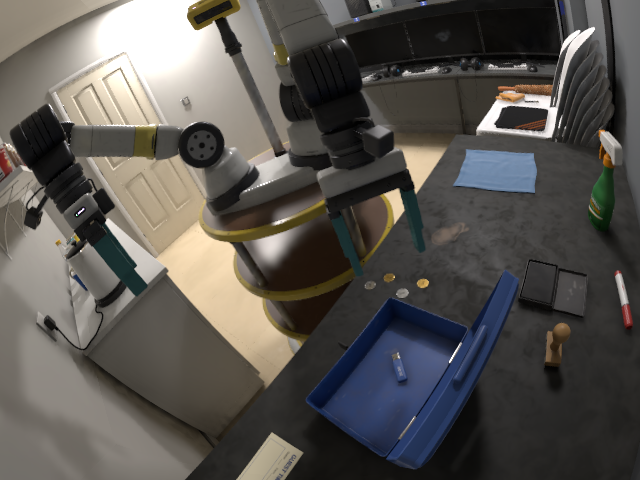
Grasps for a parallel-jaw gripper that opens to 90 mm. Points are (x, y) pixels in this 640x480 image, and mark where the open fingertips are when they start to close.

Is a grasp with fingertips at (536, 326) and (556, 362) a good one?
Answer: No

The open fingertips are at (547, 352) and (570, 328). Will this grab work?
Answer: Yes

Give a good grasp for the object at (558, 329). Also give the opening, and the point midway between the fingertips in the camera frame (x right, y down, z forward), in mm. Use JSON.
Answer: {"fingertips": [[544, 336], [571, 338]], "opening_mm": 50, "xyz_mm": [383, 157, 362]}

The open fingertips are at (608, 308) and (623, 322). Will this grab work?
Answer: No

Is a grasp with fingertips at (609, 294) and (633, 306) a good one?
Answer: Yes

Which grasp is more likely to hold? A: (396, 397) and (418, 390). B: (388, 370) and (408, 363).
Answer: B

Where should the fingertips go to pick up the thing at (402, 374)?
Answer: [[387, 371], [410, 364]]

